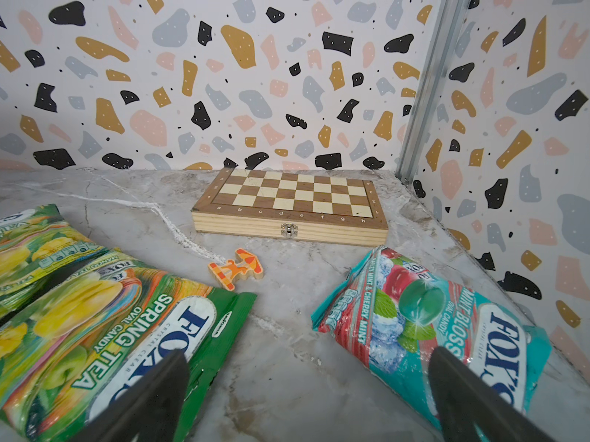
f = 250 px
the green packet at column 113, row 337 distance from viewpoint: 18.1 cm
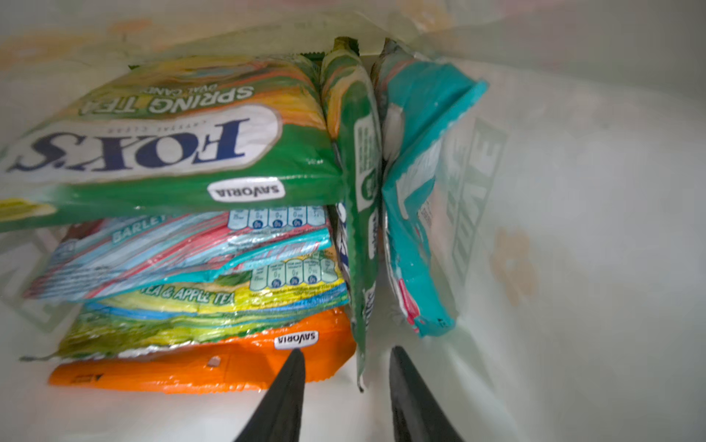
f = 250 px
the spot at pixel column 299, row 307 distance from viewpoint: 11.3 cm
